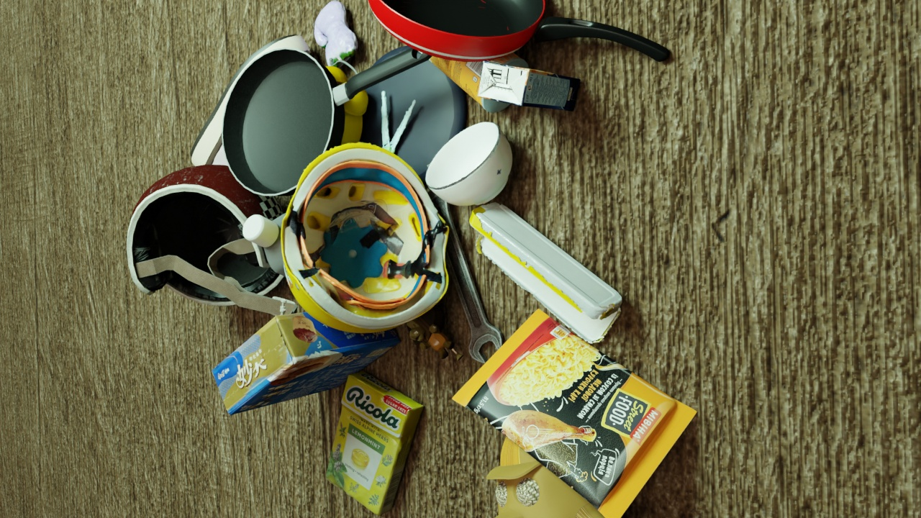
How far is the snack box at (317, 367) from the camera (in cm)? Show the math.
Edges: (213, 377), (395, 331)
Real span ~ 25.9 cm
Span in pixels = sqrt((395 - 213)**2 + (377 - 331)**2) = 188 px
Focal length ~ 660 px
Distance = focal length * real span / span in pixels = 660 * 25.9 / 188 = 90.9 cm
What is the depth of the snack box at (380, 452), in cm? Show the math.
Edges: (387, 385), (352, 497)
Real span ~ 17.2 cm
Span in pixels = sqrt((387 - 352)**2 + (497 - 385)**2) = 117 px
Distance = focal length * real span / span in pixels = 660 * 17.2 / 117 = 97.0 cm
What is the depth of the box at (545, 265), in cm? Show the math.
Edges: (469, 215), (612, 324)
Real span ~ 21.4 cm
Span in pixels = sqrt((612 - 469)**2 + (324 - 215)**2) = 180 px
Distance = focal length * real span / span in pixels = 660 * 21.4 / 180 = 78.5 cm
